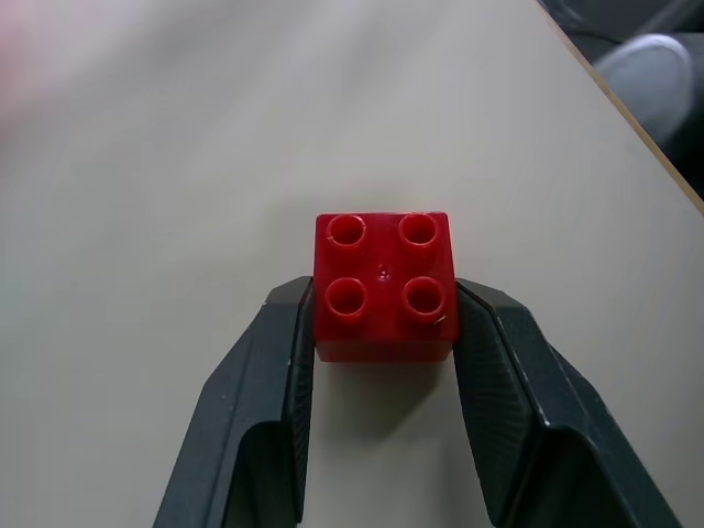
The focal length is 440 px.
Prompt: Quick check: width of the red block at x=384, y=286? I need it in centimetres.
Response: 3.0

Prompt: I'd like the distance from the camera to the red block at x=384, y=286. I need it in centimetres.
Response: 9.2

